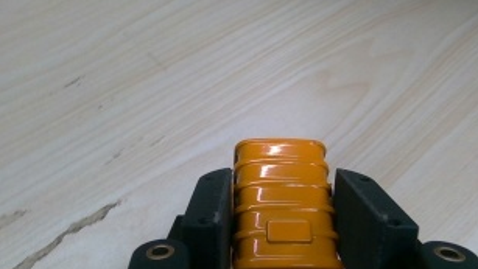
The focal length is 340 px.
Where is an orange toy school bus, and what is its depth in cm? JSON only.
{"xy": [281, 237], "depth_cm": 8.0}
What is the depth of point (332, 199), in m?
0.094
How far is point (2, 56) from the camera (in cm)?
19.7
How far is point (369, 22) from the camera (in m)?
0.212
